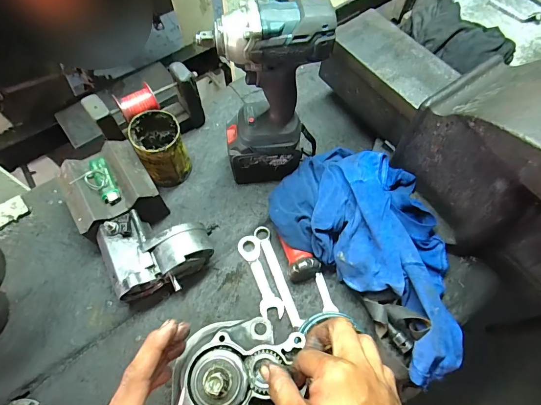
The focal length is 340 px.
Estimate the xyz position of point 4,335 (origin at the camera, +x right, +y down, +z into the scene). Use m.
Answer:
(-0.380, 0.191, 0.488)

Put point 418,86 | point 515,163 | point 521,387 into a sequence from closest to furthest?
point 515,163 < point 418,86 < point 521,387

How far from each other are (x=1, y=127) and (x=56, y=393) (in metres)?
0.77

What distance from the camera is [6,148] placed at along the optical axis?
3.034ft

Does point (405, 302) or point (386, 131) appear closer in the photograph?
point (405, 302)

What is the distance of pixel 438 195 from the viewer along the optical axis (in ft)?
1.68

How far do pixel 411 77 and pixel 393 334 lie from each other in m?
0.38

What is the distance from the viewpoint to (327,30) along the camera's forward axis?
0.35m

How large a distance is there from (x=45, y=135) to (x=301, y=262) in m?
0.94

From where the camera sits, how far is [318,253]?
49.0cm

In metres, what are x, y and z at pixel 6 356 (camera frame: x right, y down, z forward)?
(-0.366, 0.213, 0.472)

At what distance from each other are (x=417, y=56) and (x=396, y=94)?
8.4 cm

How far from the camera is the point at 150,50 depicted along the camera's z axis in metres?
1.25

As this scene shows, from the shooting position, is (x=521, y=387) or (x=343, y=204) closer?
(x=343, y=204)

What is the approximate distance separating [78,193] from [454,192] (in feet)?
1.75

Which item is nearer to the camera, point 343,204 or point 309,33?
point 309,33

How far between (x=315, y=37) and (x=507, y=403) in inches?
56.40

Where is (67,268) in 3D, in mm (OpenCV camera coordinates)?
(-318, 103, 533)

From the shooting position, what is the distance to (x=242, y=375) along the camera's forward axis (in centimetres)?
31.3

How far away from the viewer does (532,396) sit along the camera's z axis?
46.99 inches

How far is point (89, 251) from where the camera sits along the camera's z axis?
54.0 cm

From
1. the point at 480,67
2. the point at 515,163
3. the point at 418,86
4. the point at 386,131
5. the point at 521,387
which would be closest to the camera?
the point at 515,163

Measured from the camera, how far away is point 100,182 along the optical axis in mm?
496
